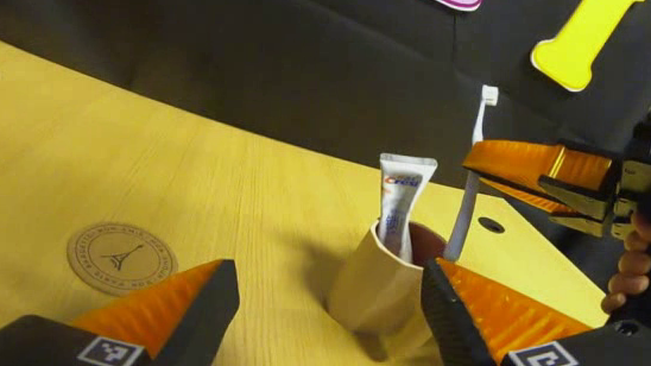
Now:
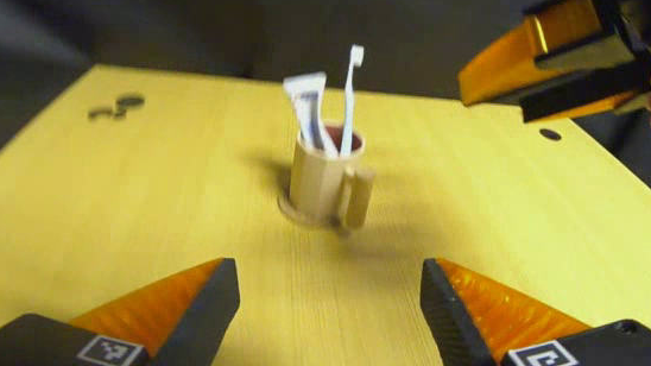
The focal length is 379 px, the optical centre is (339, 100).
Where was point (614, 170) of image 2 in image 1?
[562, 268]
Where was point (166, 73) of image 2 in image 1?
[42, 59]
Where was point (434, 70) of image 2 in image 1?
[359, 124]
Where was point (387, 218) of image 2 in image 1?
hidden
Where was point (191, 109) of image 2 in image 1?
[34, 101]
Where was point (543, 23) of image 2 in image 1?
moved
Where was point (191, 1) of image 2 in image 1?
out of view
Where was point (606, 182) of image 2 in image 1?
[558, 287]
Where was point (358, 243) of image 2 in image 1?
hidden
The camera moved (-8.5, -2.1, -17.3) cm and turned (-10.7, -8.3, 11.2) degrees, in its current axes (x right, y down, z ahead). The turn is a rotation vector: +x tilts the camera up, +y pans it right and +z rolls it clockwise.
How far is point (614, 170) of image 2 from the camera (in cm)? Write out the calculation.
In image 1: (562, 268)
Lens distortion: too large to triangulate
Depth by eye: about 66.0 cm
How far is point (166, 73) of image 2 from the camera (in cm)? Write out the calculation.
In image 1: (42, 59)
Lens distortion: too large to triangulate
Depth by eye: about 68.8 cm
